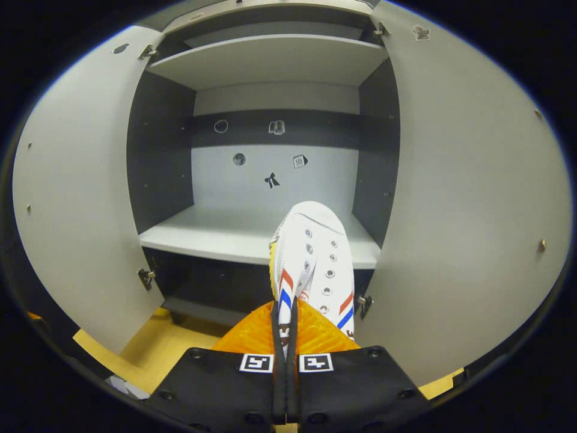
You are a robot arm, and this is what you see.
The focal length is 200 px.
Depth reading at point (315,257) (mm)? Around 166 mm.
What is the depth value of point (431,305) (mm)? 137 mm.
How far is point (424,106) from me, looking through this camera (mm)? It's roughly 153 mm from the lens.
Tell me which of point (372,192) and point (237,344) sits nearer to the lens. The closer one is point (237,344).
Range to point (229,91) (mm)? About 434 mm.
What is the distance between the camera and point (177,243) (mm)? Estimated at 313 mm.
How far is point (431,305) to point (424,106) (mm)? It's about 260 mm.
